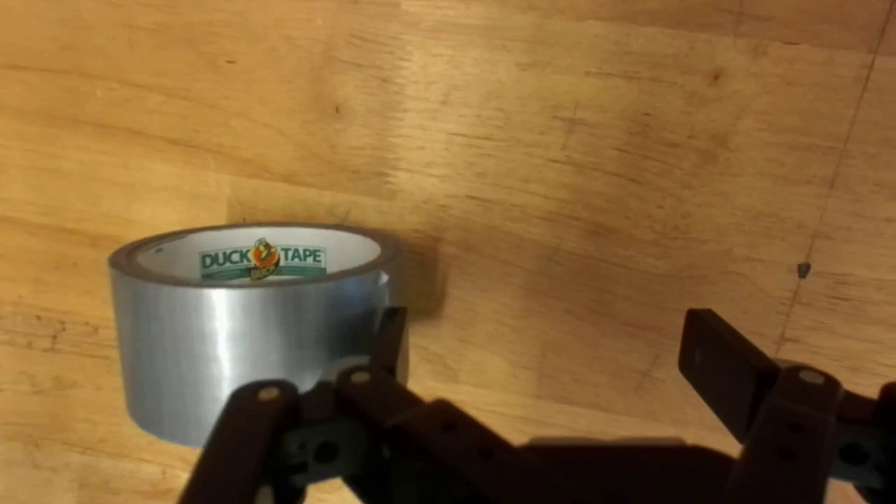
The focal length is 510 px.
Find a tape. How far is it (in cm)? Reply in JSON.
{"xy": [250, 302], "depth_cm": 13.6}
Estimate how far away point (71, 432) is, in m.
0.27
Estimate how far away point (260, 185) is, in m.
0.22
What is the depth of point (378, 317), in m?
0.16
